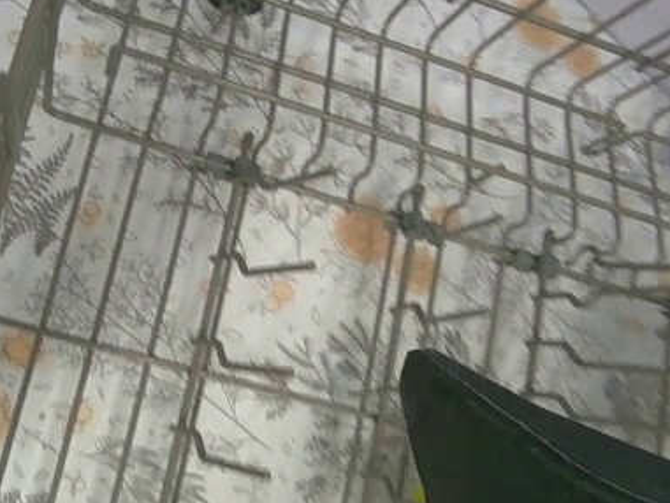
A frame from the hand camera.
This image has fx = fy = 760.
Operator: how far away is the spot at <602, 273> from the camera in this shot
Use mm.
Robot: 526 mm.
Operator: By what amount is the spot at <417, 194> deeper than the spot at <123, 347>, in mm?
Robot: 81 mm.
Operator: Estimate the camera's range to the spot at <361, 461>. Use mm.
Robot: 434 mm.
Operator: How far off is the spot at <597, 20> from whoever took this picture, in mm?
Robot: 553 mm.
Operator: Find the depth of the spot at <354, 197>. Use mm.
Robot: 465 mm.
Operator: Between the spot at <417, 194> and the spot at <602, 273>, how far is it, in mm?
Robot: 141 mm.
